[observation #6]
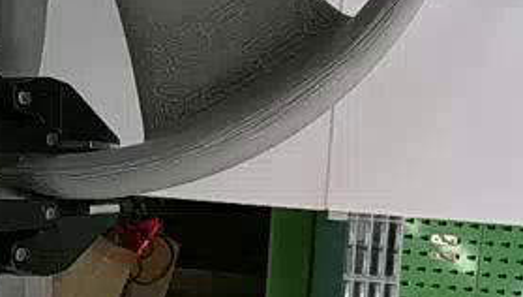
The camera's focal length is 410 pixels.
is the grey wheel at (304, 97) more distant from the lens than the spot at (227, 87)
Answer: no
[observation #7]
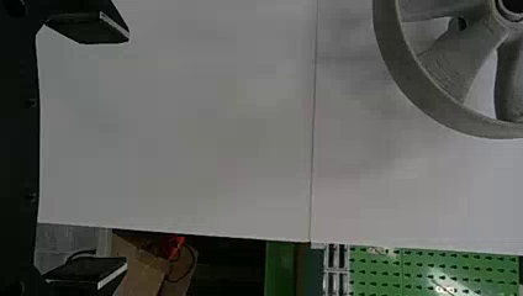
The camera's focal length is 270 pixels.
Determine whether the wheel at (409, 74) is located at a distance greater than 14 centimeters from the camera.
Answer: yes
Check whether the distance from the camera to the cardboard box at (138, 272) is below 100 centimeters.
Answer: yes
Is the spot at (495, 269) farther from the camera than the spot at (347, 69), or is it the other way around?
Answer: the spot at (495, 269)
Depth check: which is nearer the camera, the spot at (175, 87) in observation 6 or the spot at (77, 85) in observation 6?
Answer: the spot at (175, 87) in observation 6
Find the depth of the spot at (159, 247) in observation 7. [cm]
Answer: 79.5 centimeters
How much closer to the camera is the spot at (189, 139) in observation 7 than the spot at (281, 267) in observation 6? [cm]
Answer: 11.3 centimeters
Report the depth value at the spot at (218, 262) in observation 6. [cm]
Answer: 129.6 centimeters
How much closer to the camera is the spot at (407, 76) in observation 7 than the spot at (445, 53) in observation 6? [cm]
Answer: 10.8 centimeters
